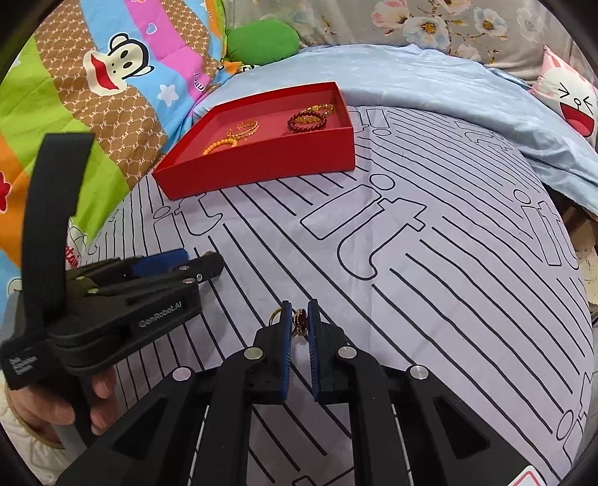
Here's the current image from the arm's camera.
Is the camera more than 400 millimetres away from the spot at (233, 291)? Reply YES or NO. NO
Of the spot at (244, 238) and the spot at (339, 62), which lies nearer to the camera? Looks like the spot at (244, 238).
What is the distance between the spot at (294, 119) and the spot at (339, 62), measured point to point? They're about 442 millimetres apart.
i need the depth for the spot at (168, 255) 181 millimetres from the camera.
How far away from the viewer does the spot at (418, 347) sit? 120 millimetres or so.
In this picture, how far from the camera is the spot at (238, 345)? Around 145 millimetres.
